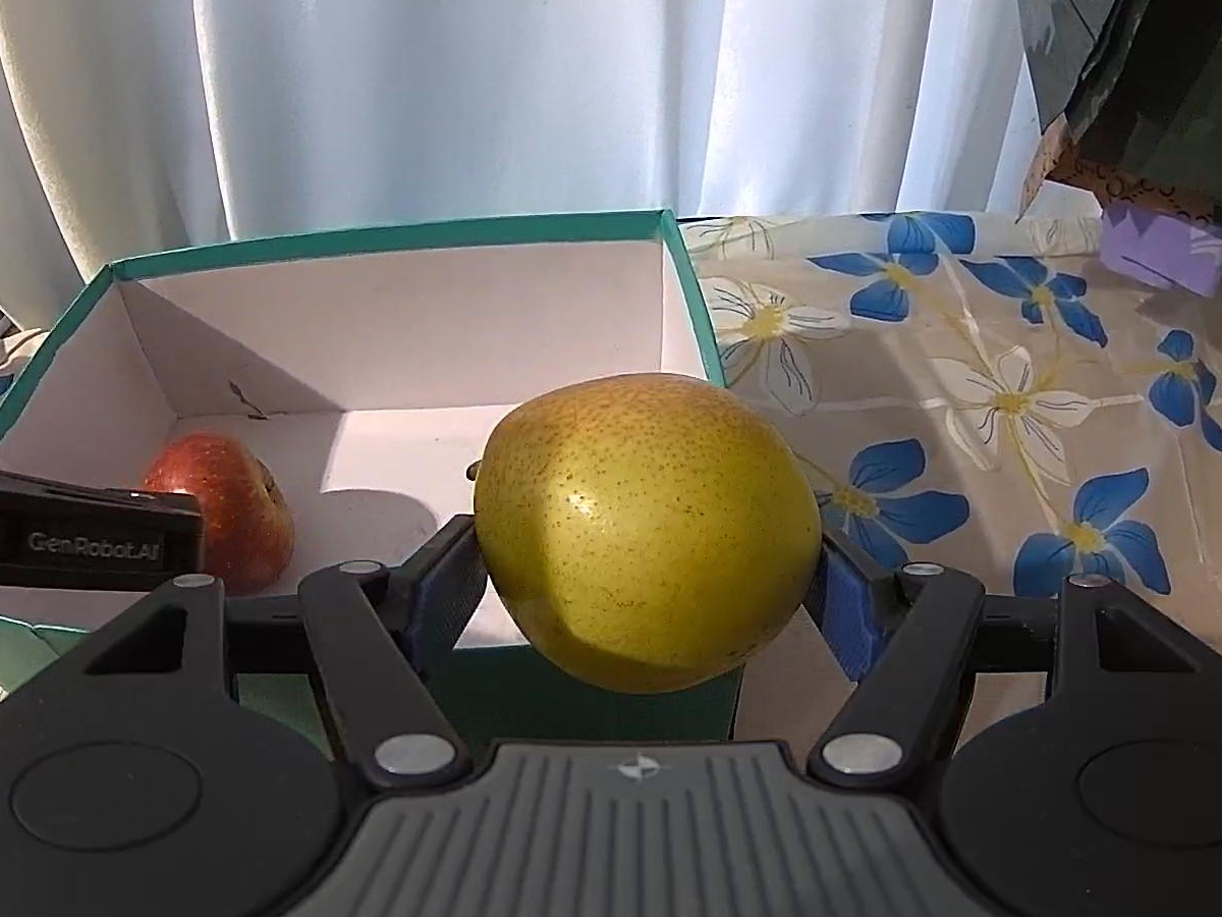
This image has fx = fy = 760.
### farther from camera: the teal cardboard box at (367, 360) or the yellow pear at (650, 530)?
the teal cardboard box

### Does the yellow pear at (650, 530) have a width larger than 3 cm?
yes

